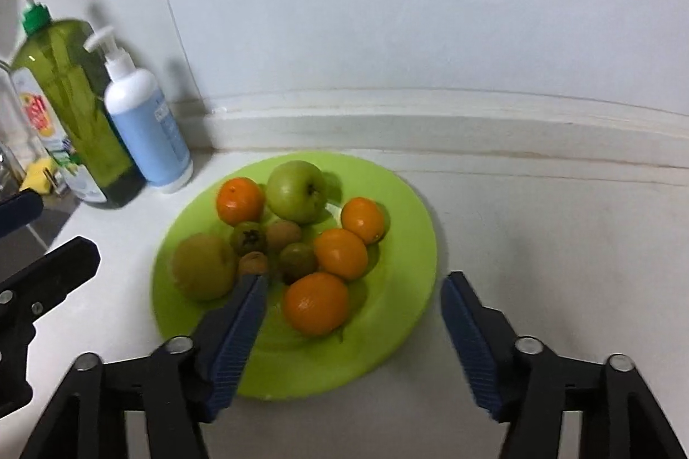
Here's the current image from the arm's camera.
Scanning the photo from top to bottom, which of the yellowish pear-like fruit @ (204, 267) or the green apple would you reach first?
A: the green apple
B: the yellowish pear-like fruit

A

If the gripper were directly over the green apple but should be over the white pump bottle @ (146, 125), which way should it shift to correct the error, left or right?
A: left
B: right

A

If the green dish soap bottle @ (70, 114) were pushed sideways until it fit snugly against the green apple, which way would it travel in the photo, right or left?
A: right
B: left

A

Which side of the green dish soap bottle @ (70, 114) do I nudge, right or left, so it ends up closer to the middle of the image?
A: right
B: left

B

